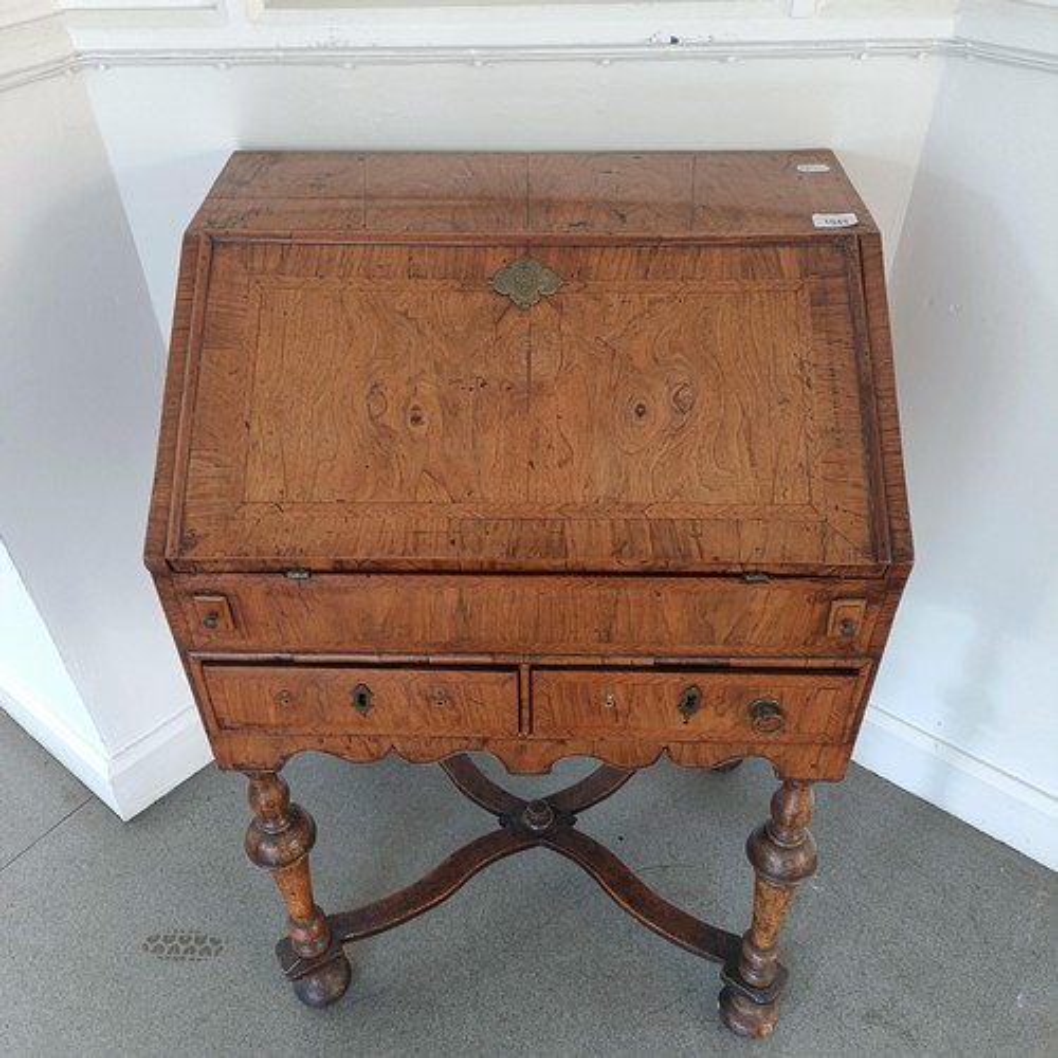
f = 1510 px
- real length of the small drawer near <695, 703>: 1 ft
- which farther the turned wooden leg near <769, 910> or the slant front lid: the turned wooden leg
- the slant front lid real-world length: 2 ft
